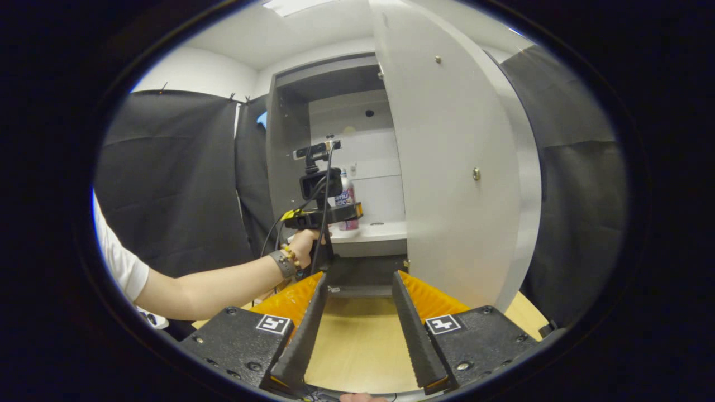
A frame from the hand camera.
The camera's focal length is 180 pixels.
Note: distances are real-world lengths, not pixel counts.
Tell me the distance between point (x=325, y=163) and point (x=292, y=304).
~672 mm.
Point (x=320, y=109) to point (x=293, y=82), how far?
~252 mm.
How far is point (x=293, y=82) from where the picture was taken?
~431 mm.
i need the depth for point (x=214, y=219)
~809 mm.
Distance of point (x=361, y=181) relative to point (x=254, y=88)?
~1434 mm.
